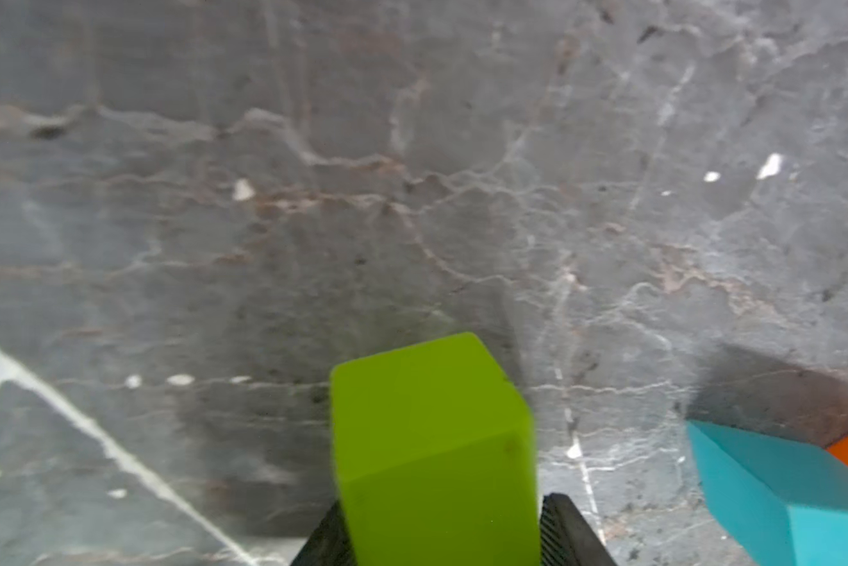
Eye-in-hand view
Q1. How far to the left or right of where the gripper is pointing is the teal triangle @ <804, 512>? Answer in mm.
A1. 75 right

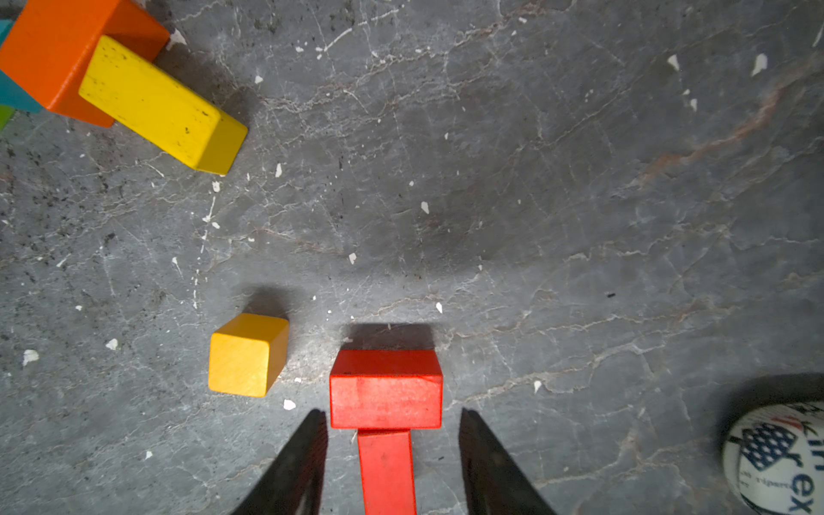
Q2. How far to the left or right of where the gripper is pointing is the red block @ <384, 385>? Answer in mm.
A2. 9 left

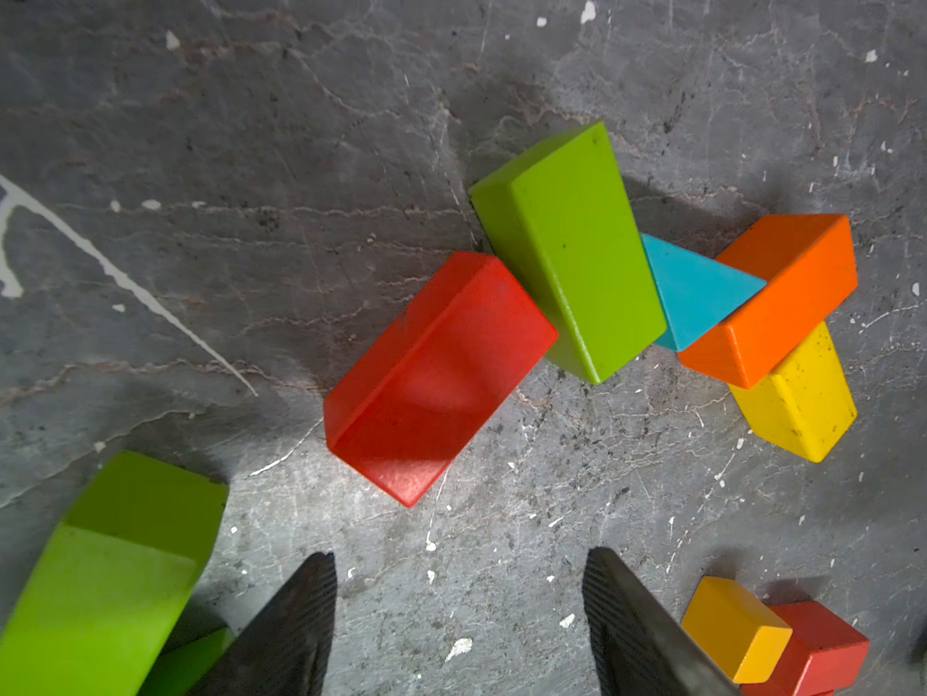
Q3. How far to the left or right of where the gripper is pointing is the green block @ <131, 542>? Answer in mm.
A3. 69 left

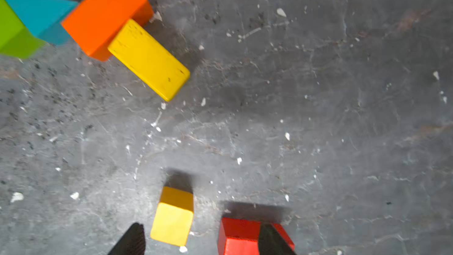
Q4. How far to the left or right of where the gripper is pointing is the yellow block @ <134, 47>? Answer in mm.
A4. 55 left

